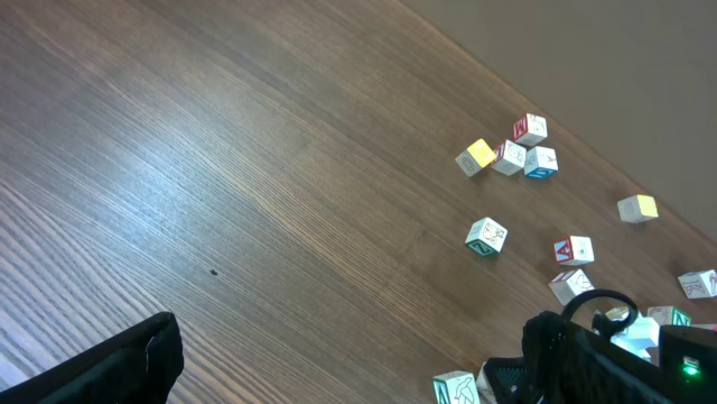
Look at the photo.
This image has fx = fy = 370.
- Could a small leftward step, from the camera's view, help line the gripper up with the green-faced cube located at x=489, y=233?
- no
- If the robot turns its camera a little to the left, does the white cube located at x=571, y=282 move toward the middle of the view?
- no
